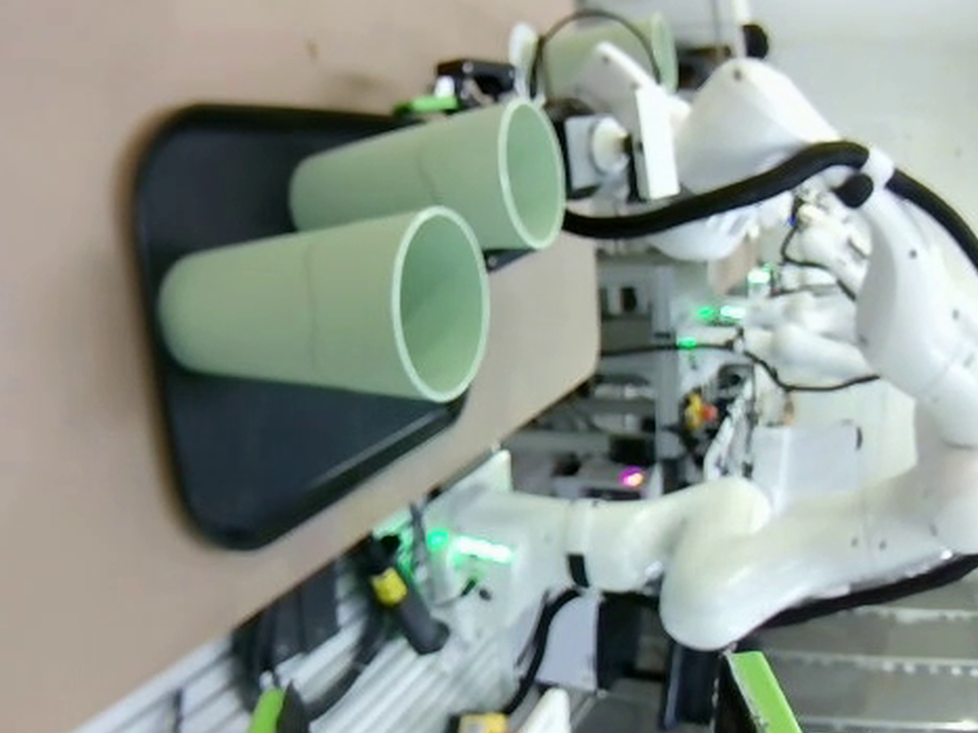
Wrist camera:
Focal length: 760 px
* **the cup at (x=373, y=304) depth from viewpoint:** 31 cm.
* **the cup at (x=373, y=304) span across:** 7 cm.
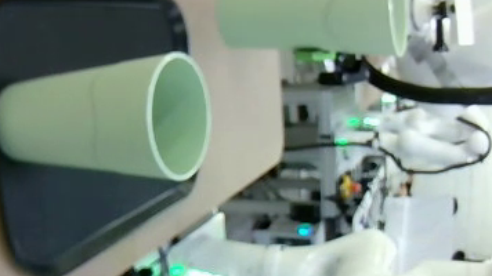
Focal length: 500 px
* **the cup at (x=131, y=116) depth from viewpoint:** 31 cm.
